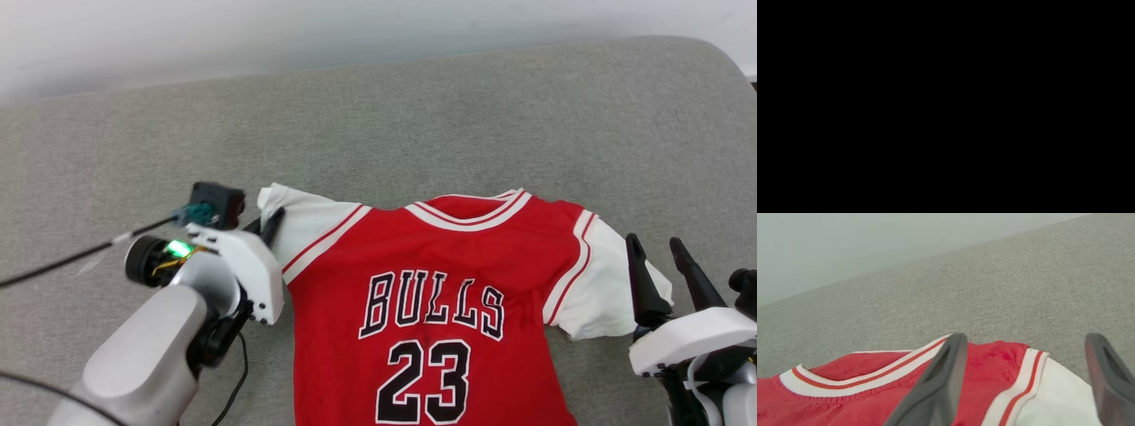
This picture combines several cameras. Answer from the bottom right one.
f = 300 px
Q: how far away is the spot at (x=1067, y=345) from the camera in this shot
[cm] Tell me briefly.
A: In this image, the depth of the spot at (x=1067, y=345) is roughly 22.0cm.
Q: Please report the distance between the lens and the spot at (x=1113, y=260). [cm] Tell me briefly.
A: The distance between the lens and the spot at (x=1113, y=260) is 27.6cm.
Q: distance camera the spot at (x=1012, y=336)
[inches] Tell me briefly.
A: The camera sees the spot at (x=1012, y=336) at a depth of 9.9in.
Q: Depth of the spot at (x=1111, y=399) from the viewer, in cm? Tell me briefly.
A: The camera is separated from the spot at (x=1111, y=399) by 7.2cm.
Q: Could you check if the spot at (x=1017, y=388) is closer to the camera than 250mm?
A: yes
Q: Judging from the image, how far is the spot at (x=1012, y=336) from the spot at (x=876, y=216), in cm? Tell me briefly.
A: The direct distance between the spot at (x=1012, y=336) and the spot at (x=876, y=216) works out to 45.5cm.
